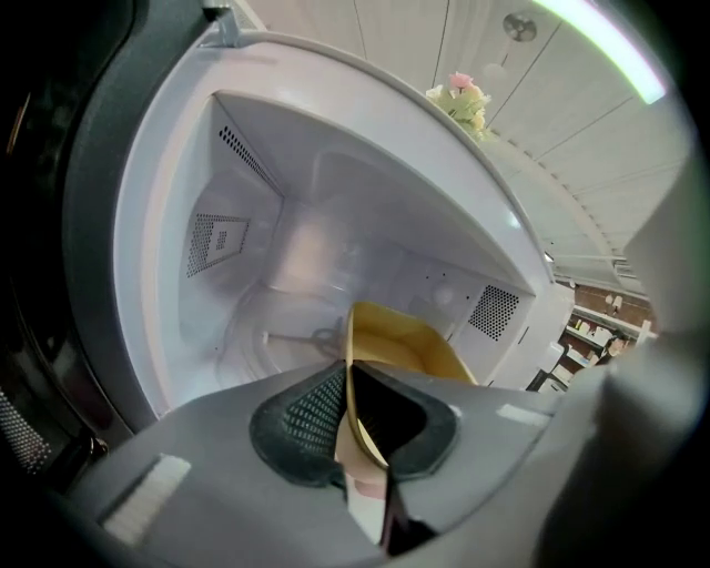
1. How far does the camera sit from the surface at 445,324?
22.0 cm.
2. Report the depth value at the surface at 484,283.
18.4 cm.
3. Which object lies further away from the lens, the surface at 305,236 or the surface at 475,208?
The surface at 305,236.
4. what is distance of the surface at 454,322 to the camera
20.8 cm.
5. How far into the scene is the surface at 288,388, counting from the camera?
6.9 cm.
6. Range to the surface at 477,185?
6.6 cm.
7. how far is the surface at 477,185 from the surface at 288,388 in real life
13.6 cm.
